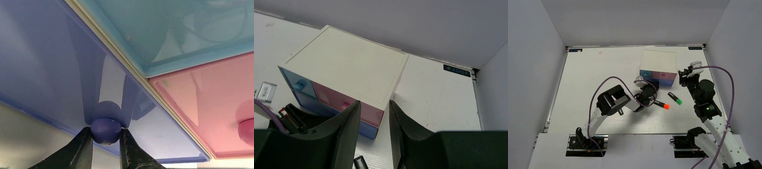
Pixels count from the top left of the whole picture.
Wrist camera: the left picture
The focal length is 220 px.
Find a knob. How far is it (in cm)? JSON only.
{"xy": [106, 129], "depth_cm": 13.1}
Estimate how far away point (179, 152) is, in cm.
18.8
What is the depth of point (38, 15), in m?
0.067
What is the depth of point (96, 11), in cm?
6.8
